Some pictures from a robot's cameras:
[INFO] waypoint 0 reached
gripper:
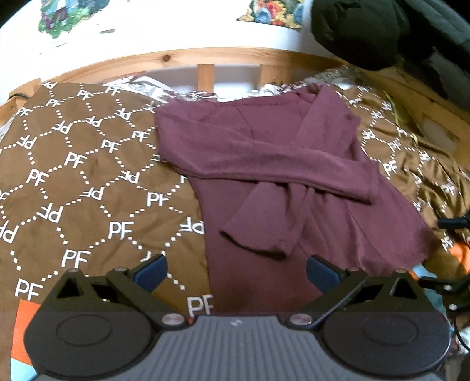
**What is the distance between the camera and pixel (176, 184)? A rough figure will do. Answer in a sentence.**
The camera is 32 cm from pixel (176, 184).

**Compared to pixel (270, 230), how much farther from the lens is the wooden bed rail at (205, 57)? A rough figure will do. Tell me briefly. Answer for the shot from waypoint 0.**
by 21 cm

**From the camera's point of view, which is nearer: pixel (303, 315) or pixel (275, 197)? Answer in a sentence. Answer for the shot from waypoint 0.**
The closer one is pixel (303, 315).

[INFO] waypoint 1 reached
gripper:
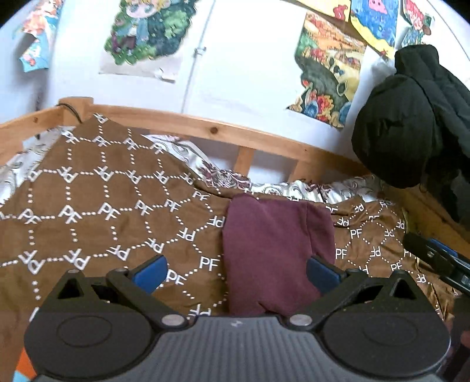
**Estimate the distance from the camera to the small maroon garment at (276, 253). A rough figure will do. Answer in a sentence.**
The small maroon garment at (276, 253) sits about 36 cm away.

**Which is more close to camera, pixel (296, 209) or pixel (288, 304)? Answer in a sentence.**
Pixel (288, 304) is the nearer one.

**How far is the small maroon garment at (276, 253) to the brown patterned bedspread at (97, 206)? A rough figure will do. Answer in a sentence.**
They're about 31 cm apart.

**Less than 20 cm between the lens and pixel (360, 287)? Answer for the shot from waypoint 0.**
yes

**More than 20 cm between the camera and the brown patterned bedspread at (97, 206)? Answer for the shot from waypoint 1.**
yes

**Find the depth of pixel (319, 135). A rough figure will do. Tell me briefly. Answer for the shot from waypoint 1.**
About 70 cm from the camera.

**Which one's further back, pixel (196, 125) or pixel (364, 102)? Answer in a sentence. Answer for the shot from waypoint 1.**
It would be pixel (364, 102).

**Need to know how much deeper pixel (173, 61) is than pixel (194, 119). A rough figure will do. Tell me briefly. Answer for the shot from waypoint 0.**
Looks like 7 cm.

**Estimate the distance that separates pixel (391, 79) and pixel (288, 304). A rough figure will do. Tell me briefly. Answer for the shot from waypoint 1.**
About 61 cm, straight-line.

